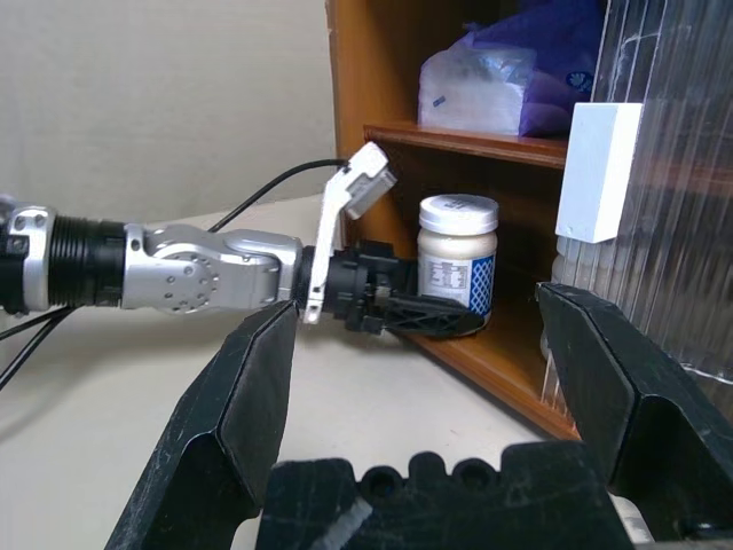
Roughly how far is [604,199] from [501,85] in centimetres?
12.7

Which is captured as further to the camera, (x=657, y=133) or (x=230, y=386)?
(x=657, y=133)

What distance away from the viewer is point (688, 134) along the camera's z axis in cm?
17.7

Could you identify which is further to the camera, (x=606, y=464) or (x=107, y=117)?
(x=107, y=117)

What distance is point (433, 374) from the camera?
321 mm

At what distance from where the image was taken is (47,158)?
0.83 meters

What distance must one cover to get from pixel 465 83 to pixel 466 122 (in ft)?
0.08

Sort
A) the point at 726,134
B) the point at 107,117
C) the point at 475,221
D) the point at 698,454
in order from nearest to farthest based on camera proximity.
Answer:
the point at 698,454 < the point at 726,134 < the point at 475,221 < the point at 107,117

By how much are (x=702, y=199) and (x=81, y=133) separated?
3.229ft

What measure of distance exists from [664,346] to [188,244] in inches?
10.06

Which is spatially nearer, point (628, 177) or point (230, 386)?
point (230, 386)

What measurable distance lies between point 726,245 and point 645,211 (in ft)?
0.11

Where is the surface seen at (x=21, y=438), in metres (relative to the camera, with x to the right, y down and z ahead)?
(-0.189, 0.092, 0.247)

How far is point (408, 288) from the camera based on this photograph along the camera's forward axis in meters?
0.33

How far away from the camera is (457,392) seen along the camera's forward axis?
0.994 feet

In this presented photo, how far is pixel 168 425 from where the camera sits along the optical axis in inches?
2.69

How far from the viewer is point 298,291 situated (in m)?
0.30

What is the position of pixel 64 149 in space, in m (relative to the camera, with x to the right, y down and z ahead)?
(-0.563, -0.237, 0.847)

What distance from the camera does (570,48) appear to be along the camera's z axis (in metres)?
0.30

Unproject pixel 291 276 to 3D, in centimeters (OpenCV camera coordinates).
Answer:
(-4.5, 0.2, 29.8)

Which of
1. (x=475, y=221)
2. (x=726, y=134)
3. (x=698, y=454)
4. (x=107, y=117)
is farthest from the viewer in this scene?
(x=107, y=117)

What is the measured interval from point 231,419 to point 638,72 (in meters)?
0.20

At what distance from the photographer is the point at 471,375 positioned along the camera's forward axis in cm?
29.6
